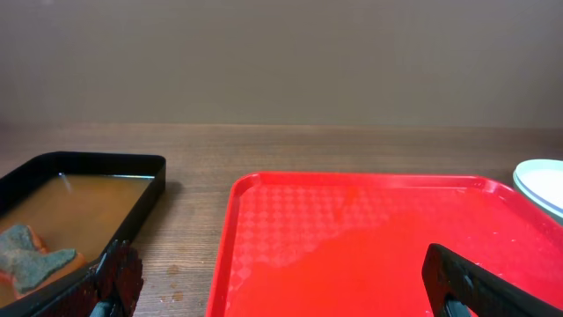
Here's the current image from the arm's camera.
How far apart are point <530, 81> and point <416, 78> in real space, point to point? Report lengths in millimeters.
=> Approx. 249 millimetres.
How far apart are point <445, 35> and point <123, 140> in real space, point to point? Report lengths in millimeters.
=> Approx. 646 millimetres.
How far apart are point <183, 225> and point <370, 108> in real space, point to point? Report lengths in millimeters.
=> Approx. 454 millimetres.
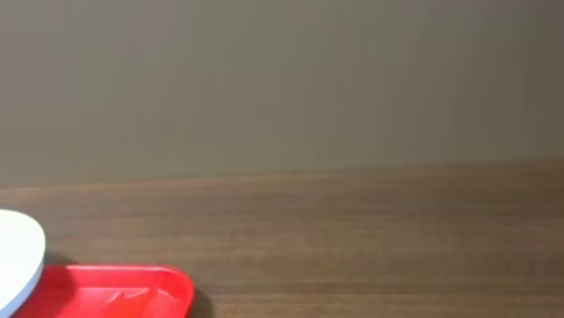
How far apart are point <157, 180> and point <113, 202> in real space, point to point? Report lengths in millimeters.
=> Approx. 62 millimetres.
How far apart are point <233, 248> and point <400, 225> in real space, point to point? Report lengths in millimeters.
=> Approx. 154 millimetres.
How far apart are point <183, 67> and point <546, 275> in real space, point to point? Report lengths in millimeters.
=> Approx. 408 millimetres.
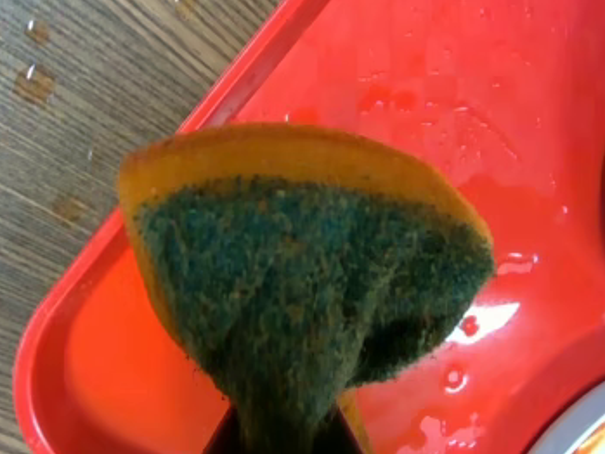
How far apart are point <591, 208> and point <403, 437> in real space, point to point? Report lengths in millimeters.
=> Approx. 119 millimetres.
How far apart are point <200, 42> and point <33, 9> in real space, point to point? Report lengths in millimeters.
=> Approx. 43 millimetres.
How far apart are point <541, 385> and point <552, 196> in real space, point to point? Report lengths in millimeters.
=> Approx. 88 millimetres.
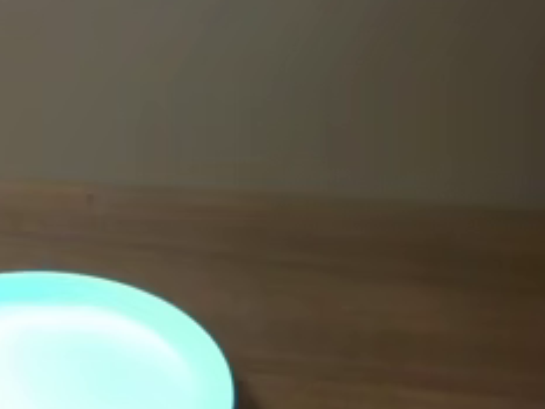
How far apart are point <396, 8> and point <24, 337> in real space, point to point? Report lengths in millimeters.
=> Approx. 366 millimetres.
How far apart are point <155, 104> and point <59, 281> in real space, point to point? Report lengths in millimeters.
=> Approx. 211 millimetres.
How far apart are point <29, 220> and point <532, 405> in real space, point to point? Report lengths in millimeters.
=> Approx. 340 millimetres.
